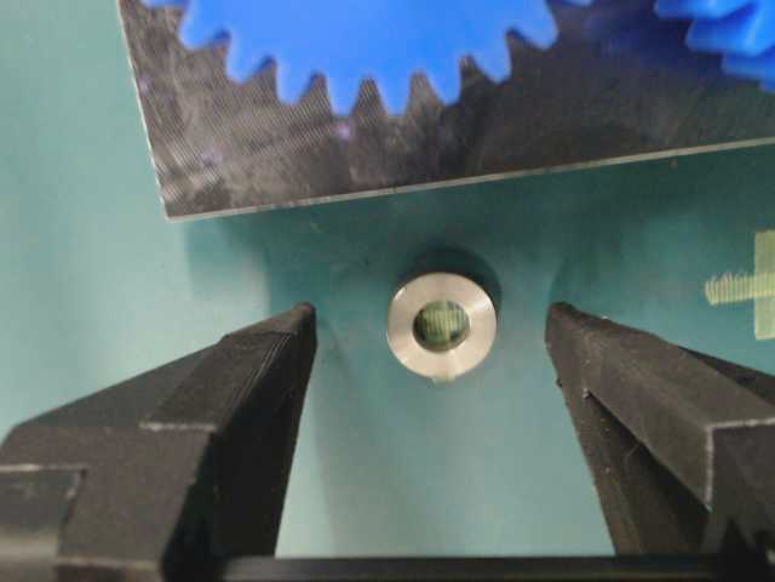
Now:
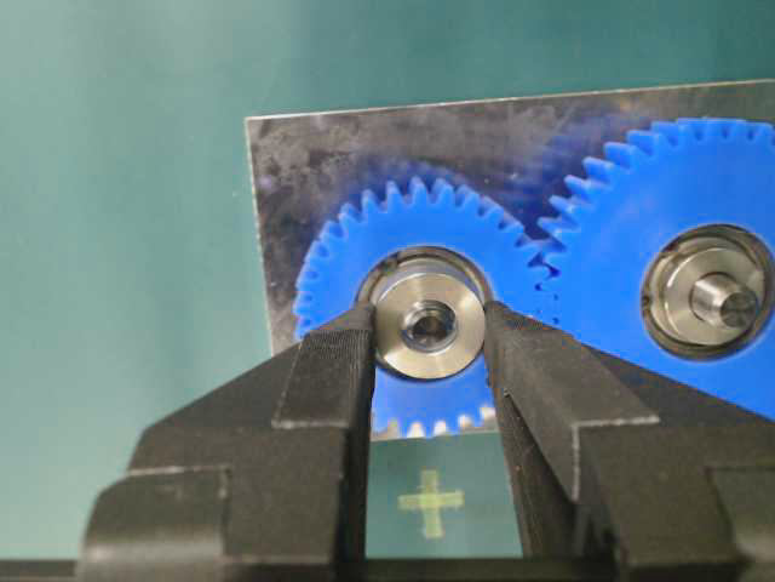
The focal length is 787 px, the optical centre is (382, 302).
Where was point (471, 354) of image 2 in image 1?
moved
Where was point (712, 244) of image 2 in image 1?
out of view
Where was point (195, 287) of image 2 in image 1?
out of view
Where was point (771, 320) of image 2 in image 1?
out of view
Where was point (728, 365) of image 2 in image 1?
out of view
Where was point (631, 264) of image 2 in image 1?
out of view
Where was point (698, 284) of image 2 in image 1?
out of view
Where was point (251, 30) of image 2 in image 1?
out of view
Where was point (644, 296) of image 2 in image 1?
out of view
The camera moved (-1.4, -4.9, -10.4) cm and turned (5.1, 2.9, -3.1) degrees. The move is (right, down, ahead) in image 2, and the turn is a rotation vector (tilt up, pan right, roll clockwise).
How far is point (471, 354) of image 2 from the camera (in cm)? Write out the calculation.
Same point in image 1: it moved, so can't triangulate
Depth by eye ≈ 16.8 cm
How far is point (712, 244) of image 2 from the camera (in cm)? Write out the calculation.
Same point in image 1: out of view, so can't triangulate
Depth by eye ≈ 18.9 cm
